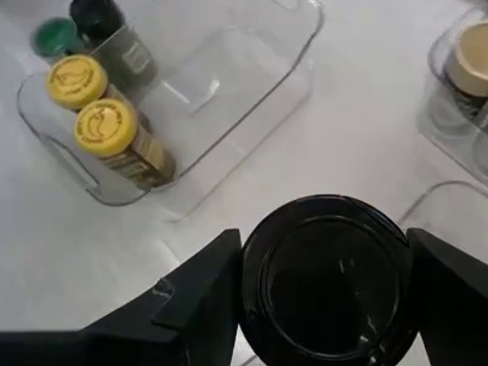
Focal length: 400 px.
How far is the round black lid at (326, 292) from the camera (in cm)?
9.1
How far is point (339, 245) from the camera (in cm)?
9.4
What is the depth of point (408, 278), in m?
0.092
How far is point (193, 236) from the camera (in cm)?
40.6
